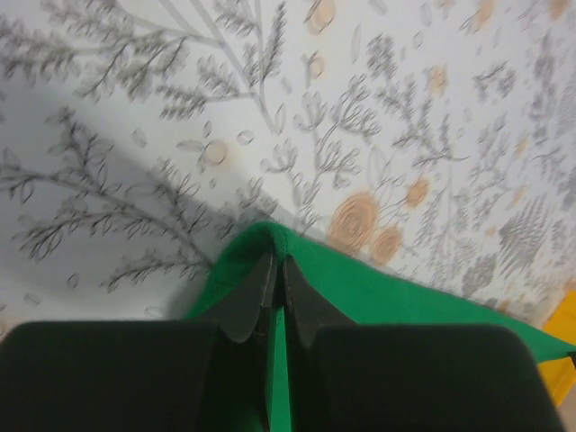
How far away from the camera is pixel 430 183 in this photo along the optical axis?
0.743ft

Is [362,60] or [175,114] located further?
[362,60]

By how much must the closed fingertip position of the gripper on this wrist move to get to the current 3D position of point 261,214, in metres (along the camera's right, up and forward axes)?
(-0.007, 0.020, 0.007)

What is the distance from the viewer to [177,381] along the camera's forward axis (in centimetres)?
3.0

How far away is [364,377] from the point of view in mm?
30

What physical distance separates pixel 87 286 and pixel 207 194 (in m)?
0.05

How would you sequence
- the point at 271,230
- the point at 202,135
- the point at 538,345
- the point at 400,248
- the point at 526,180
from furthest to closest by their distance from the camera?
the point at 538,345 > the point at 526,180 > the point at 400,248 > the point at 271,230 > the point at 202,135

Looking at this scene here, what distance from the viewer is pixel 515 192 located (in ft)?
1.03

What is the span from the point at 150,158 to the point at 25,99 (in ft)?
0.12

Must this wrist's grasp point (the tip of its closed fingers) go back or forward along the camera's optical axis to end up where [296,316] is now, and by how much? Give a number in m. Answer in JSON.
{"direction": "back", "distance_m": 0.068}

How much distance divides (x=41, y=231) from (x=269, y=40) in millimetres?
100

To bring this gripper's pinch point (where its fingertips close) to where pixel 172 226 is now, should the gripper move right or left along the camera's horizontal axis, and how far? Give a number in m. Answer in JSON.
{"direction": "left", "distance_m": 0.040}

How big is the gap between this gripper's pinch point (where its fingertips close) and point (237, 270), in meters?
0.02

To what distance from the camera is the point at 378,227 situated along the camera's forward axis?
21.2 centimetres

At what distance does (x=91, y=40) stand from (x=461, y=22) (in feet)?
0.59

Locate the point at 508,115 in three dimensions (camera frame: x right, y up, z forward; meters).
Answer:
(0.164, 0.075, 0.251)

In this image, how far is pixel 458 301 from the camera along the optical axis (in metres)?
0.32

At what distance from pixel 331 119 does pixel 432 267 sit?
0.568ft

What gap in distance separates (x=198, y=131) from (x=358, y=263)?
0.13 metres

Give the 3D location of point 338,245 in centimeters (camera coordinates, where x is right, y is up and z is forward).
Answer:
(3.2, -1.4, 19.7)

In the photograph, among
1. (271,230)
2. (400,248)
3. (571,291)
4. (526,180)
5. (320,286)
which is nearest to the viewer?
(271,230)

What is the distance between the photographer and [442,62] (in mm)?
187

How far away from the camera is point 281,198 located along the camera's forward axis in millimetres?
160

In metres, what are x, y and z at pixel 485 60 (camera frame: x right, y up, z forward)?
(0.123, 0.095, 0.209)

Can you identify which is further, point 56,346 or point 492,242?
point 492,242

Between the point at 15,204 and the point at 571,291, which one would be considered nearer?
the point at 15,204

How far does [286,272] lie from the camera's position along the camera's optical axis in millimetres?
118
